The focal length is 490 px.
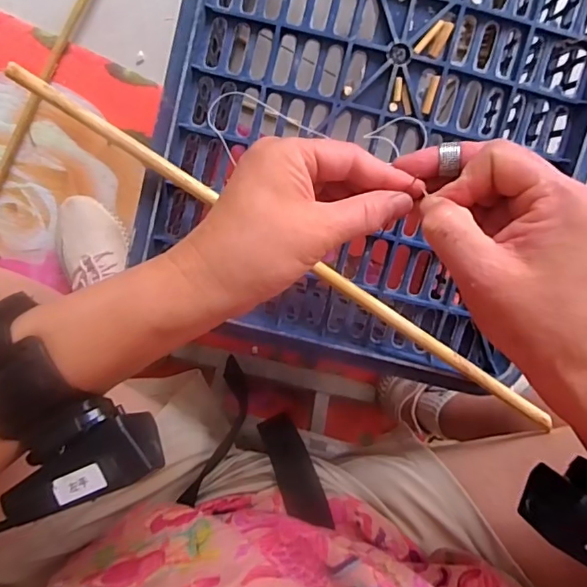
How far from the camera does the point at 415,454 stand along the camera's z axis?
1.569 feet

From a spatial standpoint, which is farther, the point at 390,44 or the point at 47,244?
the point at 47,244

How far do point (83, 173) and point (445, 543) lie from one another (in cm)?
57.0

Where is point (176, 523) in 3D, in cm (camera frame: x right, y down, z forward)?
(-7.5, 14.3, 32.7)

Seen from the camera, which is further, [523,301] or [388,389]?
[388,389]

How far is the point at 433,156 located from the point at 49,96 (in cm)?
27.1

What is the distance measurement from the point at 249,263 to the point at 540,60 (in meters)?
0.304

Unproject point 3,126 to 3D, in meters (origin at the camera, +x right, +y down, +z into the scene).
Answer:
(-0.376, -0.217, 0.608)

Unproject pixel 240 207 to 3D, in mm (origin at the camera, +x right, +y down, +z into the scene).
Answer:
(-25, -41, 227)

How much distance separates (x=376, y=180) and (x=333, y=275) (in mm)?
134

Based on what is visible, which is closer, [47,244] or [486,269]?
[486,269]

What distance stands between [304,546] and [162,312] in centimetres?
18.3

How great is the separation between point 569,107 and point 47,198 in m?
0.602

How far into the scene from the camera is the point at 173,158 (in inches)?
14.42

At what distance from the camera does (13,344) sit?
0.215m

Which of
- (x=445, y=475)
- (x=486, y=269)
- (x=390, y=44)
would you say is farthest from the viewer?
(x=445, y=475)

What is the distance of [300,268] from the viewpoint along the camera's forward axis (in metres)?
0.233

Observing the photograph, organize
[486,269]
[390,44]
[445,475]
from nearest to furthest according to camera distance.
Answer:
1. [486,269]
2. [390,44]
3. [445,475]

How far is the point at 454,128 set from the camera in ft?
1.215

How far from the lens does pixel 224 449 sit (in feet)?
1.499

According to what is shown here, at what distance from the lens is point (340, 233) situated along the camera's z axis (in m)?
0.238

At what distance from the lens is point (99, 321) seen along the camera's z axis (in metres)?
0.218

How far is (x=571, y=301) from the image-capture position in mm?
212
